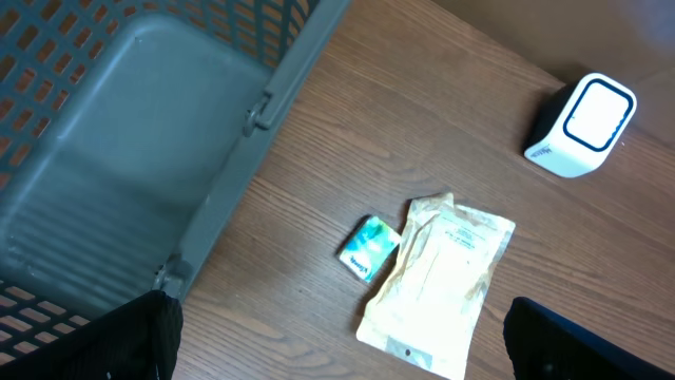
Drawing a vertical divider line midway between the white barcode scanner at (586, 114) and the small teal packet at (373, 242), which side of it is the white barcode scanner at (586, 114) on, left or right?
right
To widen the gap between the beige pouch at (423, 310) and the white barcode scanner at (586, 114) by moving only the white barcode scanner at (586, 114), should it be shoved left or right in the image?
right
Which of the white barcode scanner at (586, 114) or the small teal packet at (373, 242) would need the larger backdrop to be photographed in full?
the white barcode scanner
Suppose the small teal packet at (373, 242) exactly fills one box and the white barcode scanner at (586, 114) exactly fills another. Which box holds the white barcode scanner at (586, 114), the smaller box or the bigger box?
the bigger box
